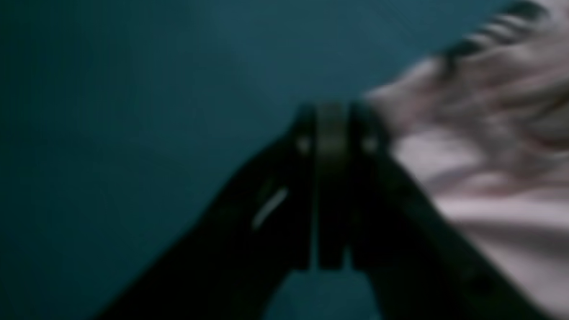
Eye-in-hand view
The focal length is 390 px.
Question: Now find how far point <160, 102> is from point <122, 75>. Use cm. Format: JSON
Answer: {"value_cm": 2}

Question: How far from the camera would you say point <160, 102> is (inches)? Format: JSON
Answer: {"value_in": 8}

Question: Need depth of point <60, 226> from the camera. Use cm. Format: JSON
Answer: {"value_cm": 19}

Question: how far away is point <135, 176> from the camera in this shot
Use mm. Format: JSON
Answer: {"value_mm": 192}

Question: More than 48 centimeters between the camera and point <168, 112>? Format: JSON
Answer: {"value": false}

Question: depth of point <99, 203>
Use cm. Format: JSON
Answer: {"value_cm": 19}

